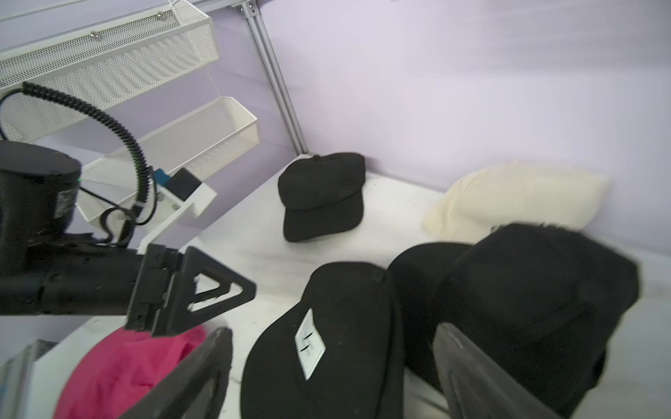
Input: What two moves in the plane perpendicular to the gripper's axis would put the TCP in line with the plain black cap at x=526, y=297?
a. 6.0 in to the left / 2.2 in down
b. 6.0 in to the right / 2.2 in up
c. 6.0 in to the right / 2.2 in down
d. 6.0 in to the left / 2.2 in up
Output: c. 6.0 in to the right / 2.2 in down
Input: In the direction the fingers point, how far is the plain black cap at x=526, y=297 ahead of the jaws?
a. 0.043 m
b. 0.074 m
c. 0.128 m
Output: b. 0.074 m
